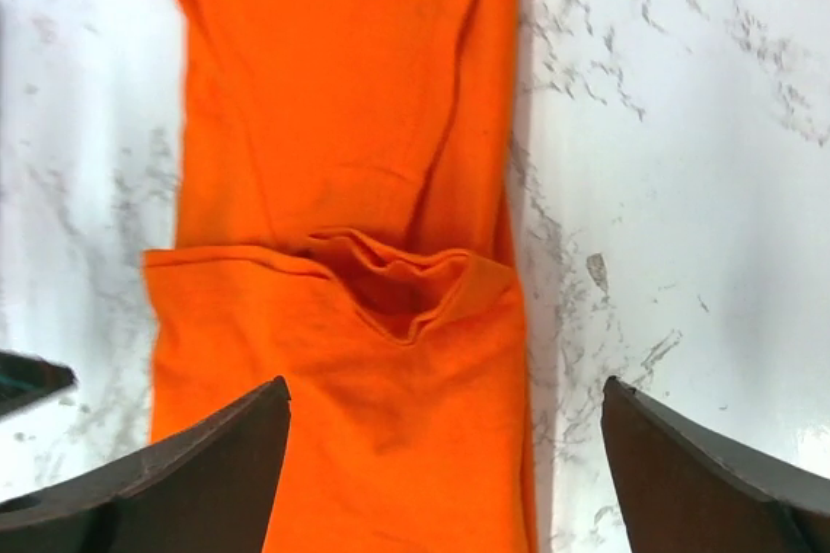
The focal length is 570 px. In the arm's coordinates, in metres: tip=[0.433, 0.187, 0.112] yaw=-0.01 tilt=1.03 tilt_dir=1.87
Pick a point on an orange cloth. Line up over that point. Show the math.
Orange cloth: pixel (340, 264)
Where the gripper would land: (549, 387)
Offset right in the picture ≈ -0.086 m
Offset up in the picture ≈ 0.054 m
Picture right, in the arm's axes = (cos(yaw), sin(yaw)) = (cos(-0.01), sin(-0.01)) = (1.000, -0.010)
Picture up, in the arm's axes = (-sin(yaw), cos(yaw)) = (0.010, 1.000)
Move = offset right × picture right + offset up × picture up = -0.086 × (1.000, -0.010) + 0.054 × (0.010, 1.000) = (-0.085, 0.055) m
Goal = tip + move = (0.433, 0.187) + (-0.085, 0.055) = (0.348, 0.242) m
Length of the move = √((-0.085)² + 0.055²) = 0.101 m
Lined up before moving (within 0.02 m)? 0.101 ≥ 0.02, so no
